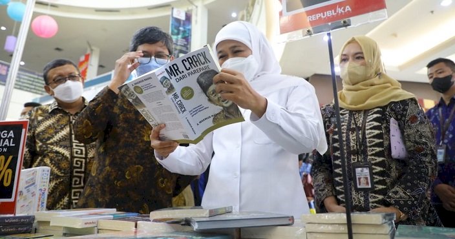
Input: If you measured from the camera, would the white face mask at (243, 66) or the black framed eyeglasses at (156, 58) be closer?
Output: the white face mask
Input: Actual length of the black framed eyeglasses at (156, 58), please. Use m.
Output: 0.150m
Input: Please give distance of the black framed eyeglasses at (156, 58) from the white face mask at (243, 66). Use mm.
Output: 513mm
